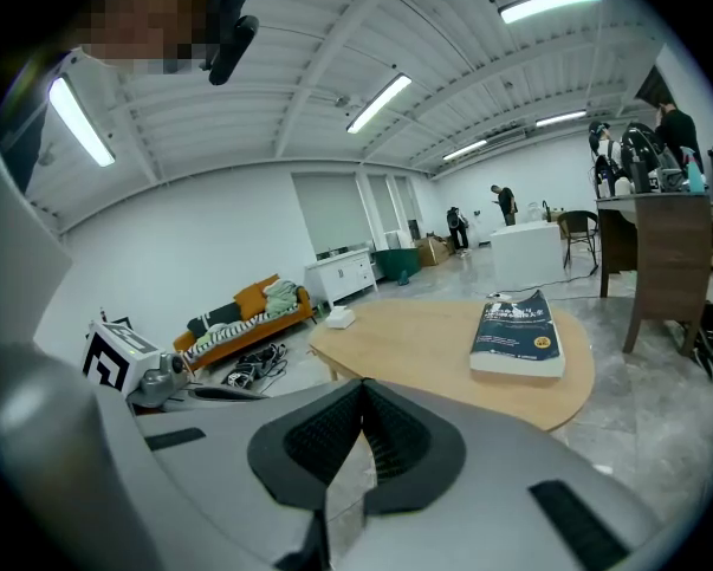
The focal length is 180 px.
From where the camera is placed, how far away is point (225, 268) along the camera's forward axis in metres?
2.283

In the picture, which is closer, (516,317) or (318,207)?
(516,317)

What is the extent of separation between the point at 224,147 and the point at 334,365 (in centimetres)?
324.4

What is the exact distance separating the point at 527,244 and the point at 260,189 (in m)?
3.685

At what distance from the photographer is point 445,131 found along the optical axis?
9.787ft

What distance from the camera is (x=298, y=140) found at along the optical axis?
2437 mm

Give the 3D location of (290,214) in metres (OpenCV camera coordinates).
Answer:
(-1.129, -1.205, 2.845)

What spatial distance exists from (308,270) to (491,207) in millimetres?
5200

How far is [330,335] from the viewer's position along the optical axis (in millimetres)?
734

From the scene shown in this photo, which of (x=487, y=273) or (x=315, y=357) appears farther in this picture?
(x=487, y=273)

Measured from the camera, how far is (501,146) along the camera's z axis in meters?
3.040

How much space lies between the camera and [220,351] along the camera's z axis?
1.652m

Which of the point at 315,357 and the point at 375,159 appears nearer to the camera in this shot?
the point at 315,357

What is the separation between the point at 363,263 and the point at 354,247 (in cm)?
75.9

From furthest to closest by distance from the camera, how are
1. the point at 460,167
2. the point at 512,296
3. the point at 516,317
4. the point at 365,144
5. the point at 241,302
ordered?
1. the point at 460,167
2. the point at 365,144
3. the point at 241,302
4. the point at 512,296
5. the point at 516,317

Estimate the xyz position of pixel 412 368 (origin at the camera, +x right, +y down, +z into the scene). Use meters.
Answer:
(0.130, 0.196, 0.387)

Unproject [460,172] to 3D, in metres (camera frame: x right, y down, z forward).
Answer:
(3.085, -3.442, 4.369)

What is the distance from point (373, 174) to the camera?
3905 mm

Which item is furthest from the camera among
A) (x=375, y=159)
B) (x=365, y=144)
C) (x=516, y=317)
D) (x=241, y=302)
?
(x=375, y=159)

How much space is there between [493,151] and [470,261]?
127.95 inches

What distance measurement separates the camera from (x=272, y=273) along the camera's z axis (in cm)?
266.9

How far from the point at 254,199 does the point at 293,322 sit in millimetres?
2053

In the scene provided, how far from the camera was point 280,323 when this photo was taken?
206.0 centimetres
